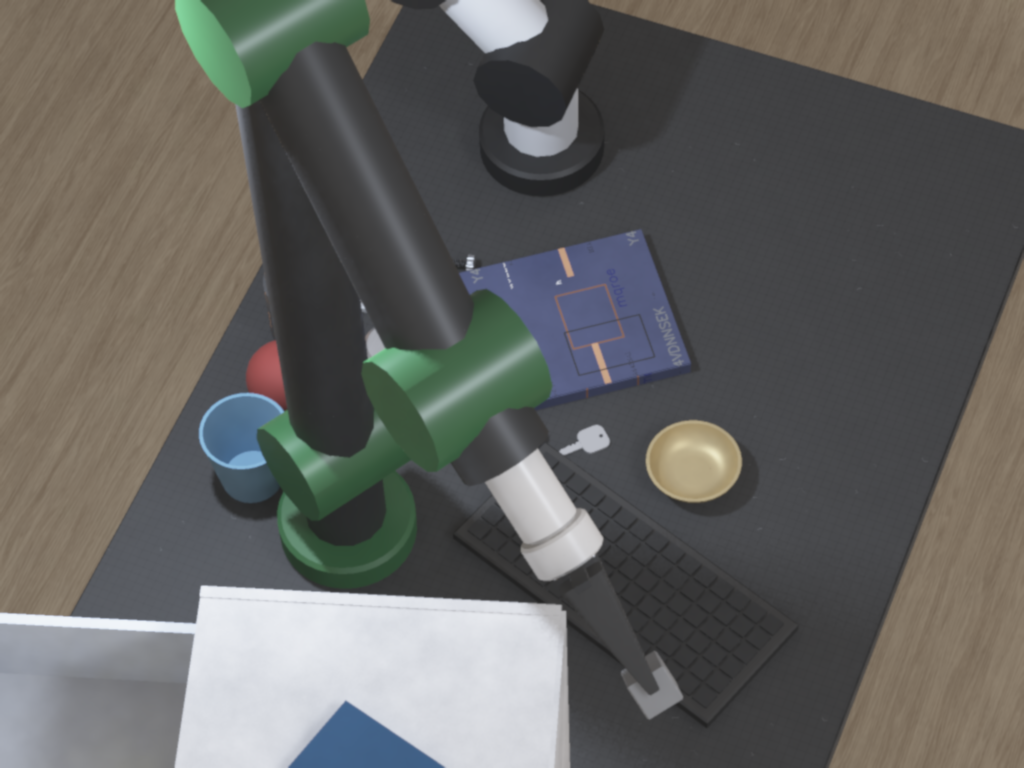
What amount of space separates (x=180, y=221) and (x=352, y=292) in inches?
60.29

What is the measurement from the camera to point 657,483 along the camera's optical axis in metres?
2.801

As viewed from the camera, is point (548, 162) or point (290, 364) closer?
point (290, 364)

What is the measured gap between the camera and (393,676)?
86.54 inches

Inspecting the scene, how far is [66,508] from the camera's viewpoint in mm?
3725

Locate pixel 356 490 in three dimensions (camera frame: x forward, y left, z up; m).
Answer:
(2.663, 0.136, -0.093)

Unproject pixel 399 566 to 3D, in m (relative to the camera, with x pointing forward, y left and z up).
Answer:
(2.783, 0.103, -0.167)

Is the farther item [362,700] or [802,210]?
[802,210]

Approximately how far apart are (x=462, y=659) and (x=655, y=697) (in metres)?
0.174

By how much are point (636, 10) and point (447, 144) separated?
113.7 centimetres

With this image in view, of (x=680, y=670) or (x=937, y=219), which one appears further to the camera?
(x=937, y=219)

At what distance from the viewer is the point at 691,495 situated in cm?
281.5

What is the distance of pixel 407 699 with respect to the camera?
2.188 meters

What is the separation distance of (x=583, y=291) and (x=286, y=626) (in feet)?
2.600

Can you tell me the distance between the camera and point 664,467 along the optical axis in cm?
283.2

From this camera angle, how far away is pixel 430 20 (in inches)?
123.72

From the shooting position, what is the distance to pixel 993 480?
3710 millimetres
